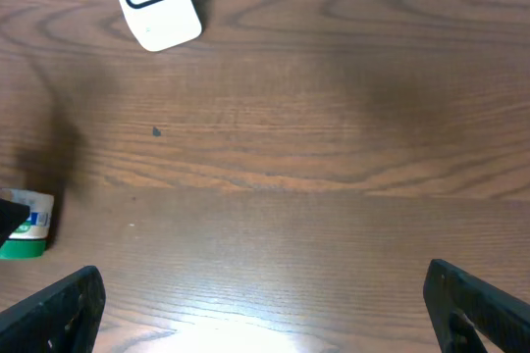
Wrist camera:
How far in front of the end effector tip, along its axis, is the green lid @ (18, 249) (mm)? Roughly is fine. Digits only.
241

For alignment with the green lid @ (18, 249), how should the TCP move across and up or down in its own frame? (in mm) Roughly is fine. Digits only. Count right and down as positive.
[-296, 173]

